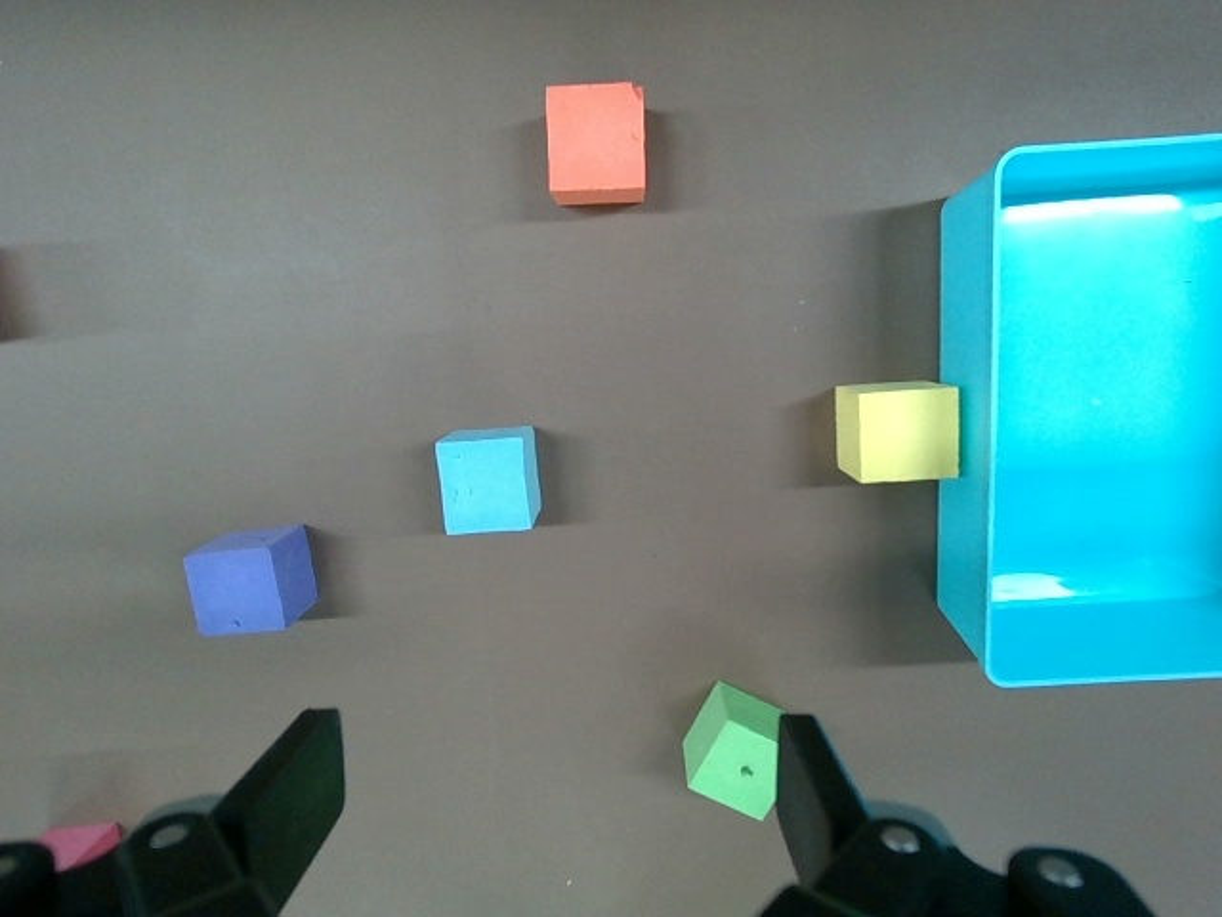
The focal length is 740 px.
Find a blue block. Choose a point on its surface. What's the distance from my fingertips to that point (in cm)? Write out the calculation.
Where the fingertips would meet: at (566, 730), depth ≈ 16.4 cm
Blue block: at (485, 467), depth ≈ 48.6 cm
Ahead = object depth − fingertip depth = 48.6 − 16.4 = 32.2 cm
Right of the fingertips ≈ -7.4 cm
Down from the fingertips ≈ -5.6 cm
Total distance = √(ahead² + right² + down²) = √(32.2² + (-7.4)² + (-5.6)²) = 33.5 cm
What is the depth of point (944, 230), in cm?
50.3
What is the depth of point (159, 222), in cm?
52.0
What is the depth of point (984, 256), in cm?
43.6
